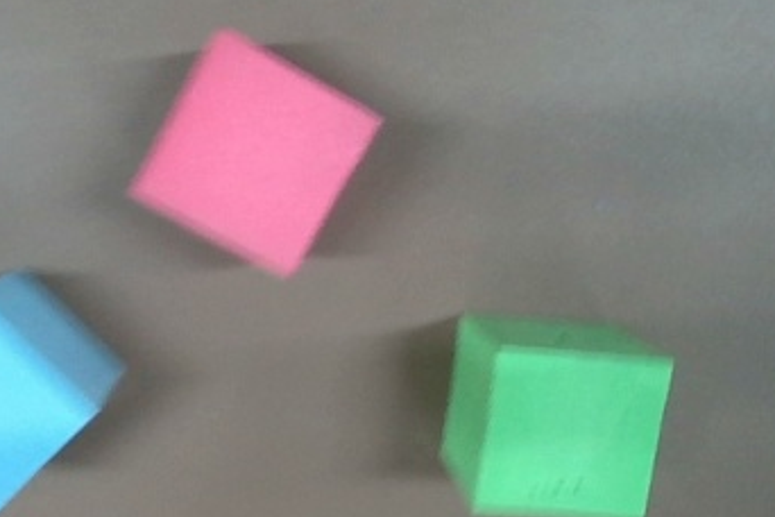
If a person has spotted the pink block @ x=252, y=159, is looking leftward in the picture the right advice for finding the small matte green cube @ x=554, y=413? no
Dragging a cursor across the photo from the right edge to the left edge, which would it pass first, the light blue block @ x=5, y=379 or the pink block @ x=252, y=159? the pink block
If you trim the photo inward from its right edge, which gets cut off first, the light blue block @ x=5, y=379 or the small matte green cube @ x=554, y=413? the small matte green cube
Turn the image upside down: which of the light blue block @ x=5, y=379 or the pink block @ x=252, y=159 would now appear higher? the light blue block
